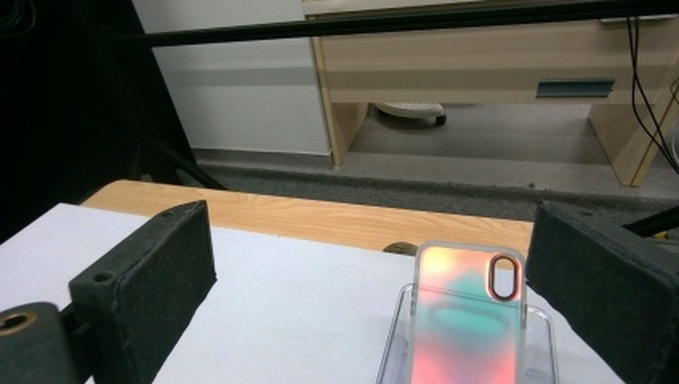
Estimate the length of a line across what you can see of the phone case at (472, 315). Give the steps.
Physical size ~ 7.3 cm
Edge pixels: (413, 311), (524, 319)
Size in pixels = sqrt((524 - 413)**2 + (319 - 311)**2) = 111 px
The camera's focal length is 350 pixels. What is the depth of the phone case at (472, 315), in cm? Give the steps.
Distance from the camera = focal length * physical size / size in pixels = 350 * 7.3 / 111 = 23.0 cm
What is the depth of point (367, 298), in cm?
34.3
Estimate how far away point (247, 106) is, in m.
1.602
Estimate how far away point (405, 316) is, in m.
0.320
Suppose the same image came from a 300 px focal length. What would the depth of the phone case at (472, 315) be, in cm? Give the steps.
Distance from the camera = focal length * physical size / size in pixels = 300 * 7.3 / 111 = 19.7 cm
